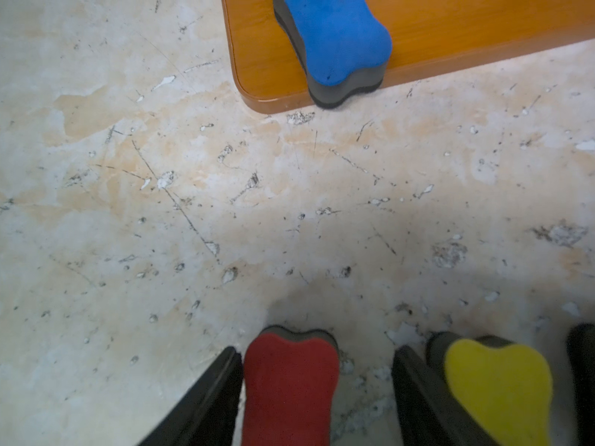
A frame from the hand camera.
How far away does pixel (412, 425) sit from the point where this was shot? Answer in metres. Just the number.
0.081

Out of pixel (544, 274) and pixel (77, 61), which is closer in?
pixel (544, 274)

Quick one: depth of pixel (245, 219)? Answer in metres. Just the number.
0.127

Guess how far pixel (588, 219) is from the lens. Answer in metres. Just the number.
0.110

How far from the camera would you say pixel (148, 357) is? Answer in metres. Just the number.
0.120

how far pixel (588, 219) from pixel (245, 219)
Answer in metres. Just the number.
0.163

How far is pixel (584, 72) from where the picture was taken? Answer in metres. Just the number.
0.121

Report the point-to-point distance between pixel (412, 425) and pixel (148, 357). Answer in metres. Just the number.
0.113

